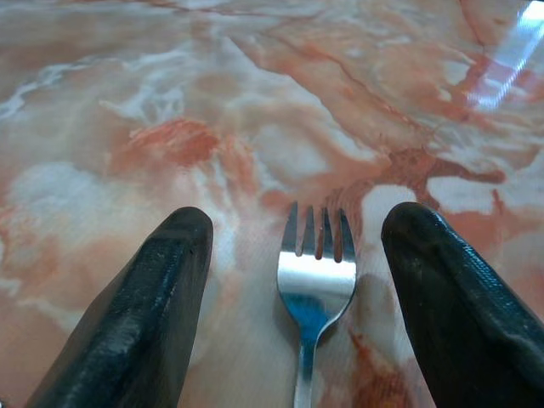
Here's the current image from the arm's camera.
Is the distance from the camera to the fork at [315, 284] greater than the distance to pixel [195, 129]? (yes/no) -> No
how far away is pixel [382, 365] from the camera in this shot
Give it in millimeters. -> Roughly 102 millimeters
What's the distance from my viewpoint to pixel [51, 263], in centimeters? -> Roughly 12.2 centimeters
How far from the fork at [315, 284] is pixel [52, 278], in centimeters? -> Roughly 9.0 centimeters
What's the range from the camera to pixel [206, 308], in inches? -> Roughly 4.4 inches
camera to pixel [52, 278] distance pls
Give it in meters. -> Roughly 0.118 meters
